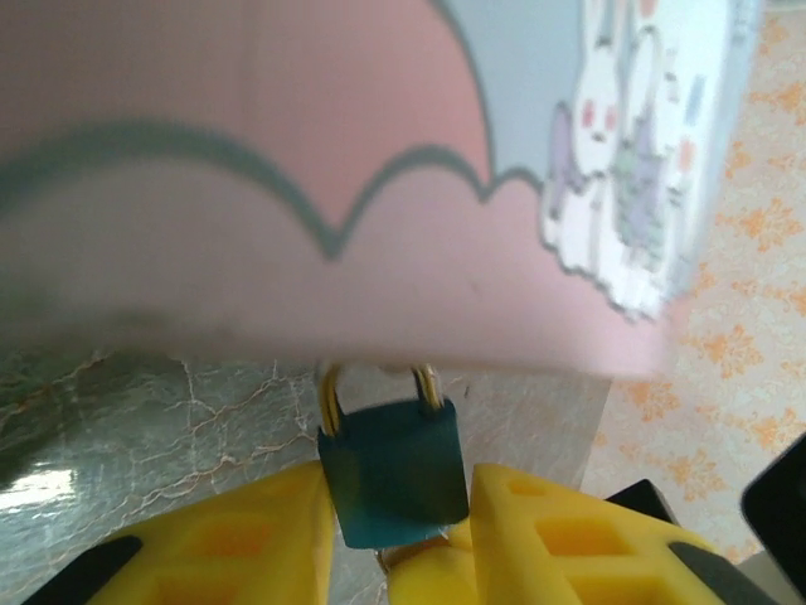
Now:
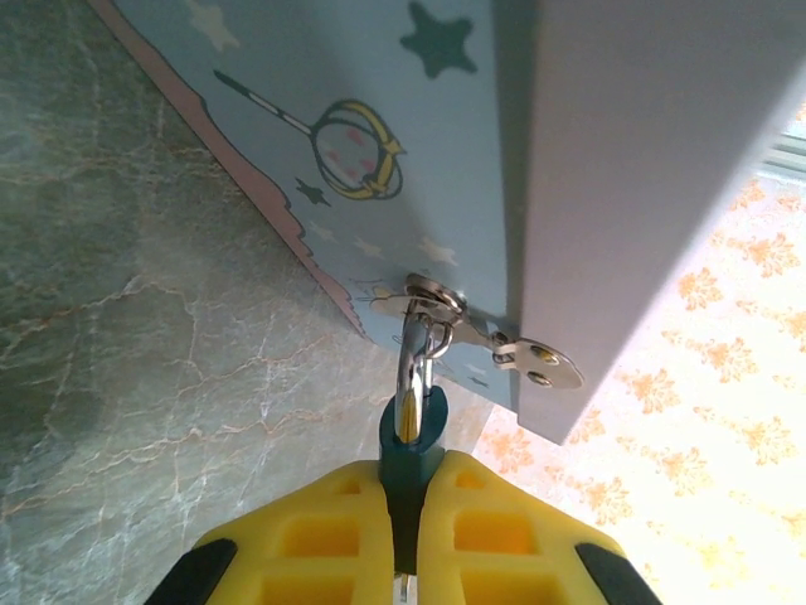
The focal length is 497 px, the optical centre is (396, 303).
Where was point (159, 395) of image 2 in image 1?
[171, 436]
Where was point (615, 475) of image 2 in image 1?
[785, 407]
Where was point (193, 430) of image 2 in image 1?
[224, 458]
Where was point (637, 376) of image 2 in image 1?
[795, 288]
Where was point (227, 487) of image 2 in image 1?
hidden
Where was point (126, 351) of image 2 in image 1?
[119, 408]
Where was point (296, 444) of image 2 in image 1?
hidden
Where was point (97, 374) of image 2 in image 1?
[96, 434]
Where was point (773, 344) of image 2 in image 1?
out of view
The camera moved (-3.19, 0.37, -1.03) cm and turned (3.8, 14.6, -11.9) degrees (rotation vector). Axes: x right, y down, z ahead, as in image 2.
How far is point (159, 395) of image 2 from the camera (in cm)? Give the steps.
Match in image 1: (171, 436)
Lens distortion: small
Corrected for the turn = (171, 436) rotated by (-3.8, -14.6, 11.9) degrees = (-45, 425)
Disparity in x = -45 − 159 = -204 px
Pixels from centre = -45 − 396 = -441 px
Depth = (focal length × move right − pixels from centre × move ahead) ÷ disparity = (497 × (-3.19) − (-441) × (-1.03)) ÷ (-204) = (-1585.43 − 454.23) ÷ (-204) = -2039.66 ÷ (-204) = 10.0 cm
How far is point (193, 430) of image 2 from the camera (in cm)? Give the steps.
Match in image 1: (224, 458)
Lens distortion: small
Corrected for the turn = (224, 458) rotated by (-3.8, -14.6, 11.9) degrees = (20, 460)
Disparity in x = 20 − 193 = -173 px
Pixels from centre = 20 − 396 = -376 px
Depth = (focal length × move right − pixels from centre × move ahead) ÷ disparity = (497 × (-3.19) − (-376) × (-1.03)) ÷ (-173) = (-1585.43 − 387.28) ÷ (-173) = -1972.71 ÷ (-173) = 11.4 cm
